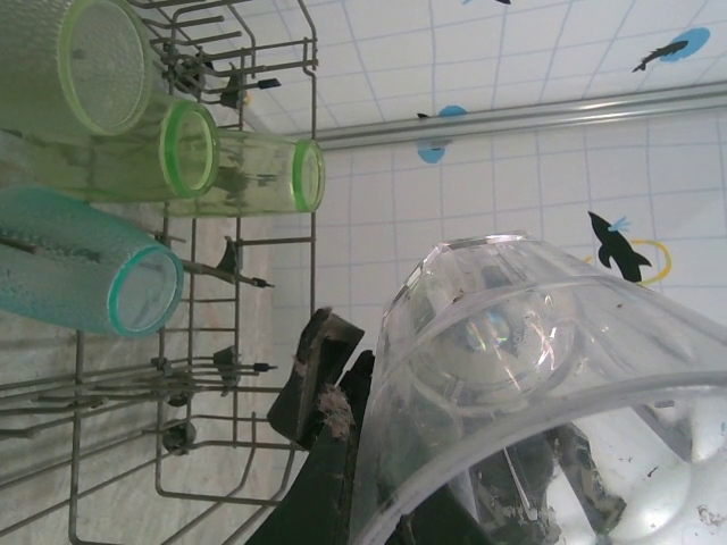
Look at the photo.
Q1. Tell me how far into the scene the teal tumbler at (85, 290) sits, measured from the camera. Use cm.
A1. about 22.4 cm

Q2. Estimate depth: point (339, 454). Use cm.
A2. about 7.1 cm

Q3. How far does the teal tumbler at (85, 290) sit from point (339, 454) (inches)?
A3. about 8.1 in

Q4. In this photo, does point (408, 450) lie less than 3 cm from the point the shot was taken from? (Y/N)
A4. N

